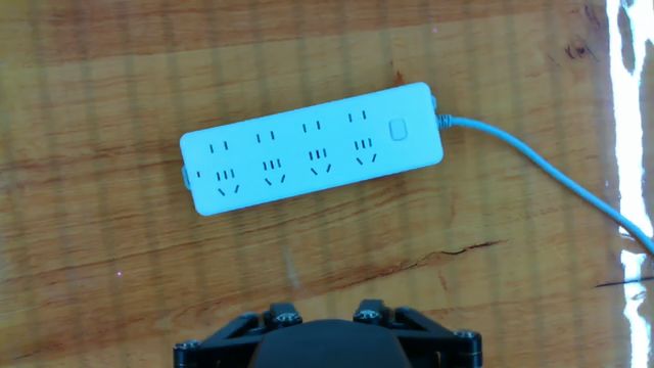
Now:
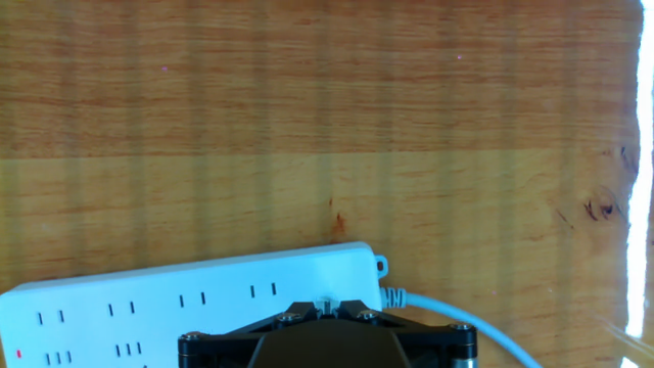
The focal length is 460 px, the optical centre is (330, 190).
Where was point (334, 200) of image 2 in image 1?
[394, 62]
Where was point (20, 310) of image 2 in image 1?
[197, 144]
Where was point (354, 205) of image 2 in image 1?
[408, 64]
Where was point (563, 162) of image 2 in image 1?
[547, 20]
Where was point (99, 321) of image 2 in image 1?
[250, 147]
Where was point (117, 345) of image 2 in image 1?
[263, 162]
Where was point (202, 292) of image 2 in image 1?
[317, 121]
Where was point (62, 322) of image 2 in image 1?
[226, 149]
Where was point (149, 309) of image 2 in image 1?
[283, 136]
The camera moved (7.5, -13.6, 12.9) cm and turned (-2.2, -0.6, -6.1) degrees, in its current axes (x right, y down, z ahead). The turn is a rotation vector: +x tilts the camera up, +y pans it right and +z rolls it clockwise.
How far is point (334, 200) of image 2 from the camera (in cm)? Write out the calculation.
In image 1: (394, 62)
Lens distortion: small
Without the rotation = (394, 62) rotated by (2.2, 0.6, 6.1) degrees = (414, 50)
Shift in y = 50 - 200 = -150 px
Pixels from centre = 50 - 190 = -140 px
Depth = (focal length * move down - pixels from centre * move ahead) / shift = (460 * (-13.6) - (-140) * 12.9) / (-150) = (-6256 - (-1806)) / (-150) = -4450 / (-150) = 29.7 cm
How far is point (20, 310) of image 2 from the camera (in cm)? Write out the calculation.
In image 1: (197, 144)
Lens distortion: small
Without the rotation = (197, 144) rotated by (2.2, 0.6, 6.1) degrees = (208, 113)
Shift in y = 113 - 310 = -197 px
Pixels from centre = 113 - 190 = -77 px
Depth = (focal length * move down - pixels from centre * move ahead) / shift = (460 * (-13.6) - (-77) * 12.9) / (-197) = (-6256 - (-993.3)) / (-197) = -5262.7 / (-197) = 26.7 cm
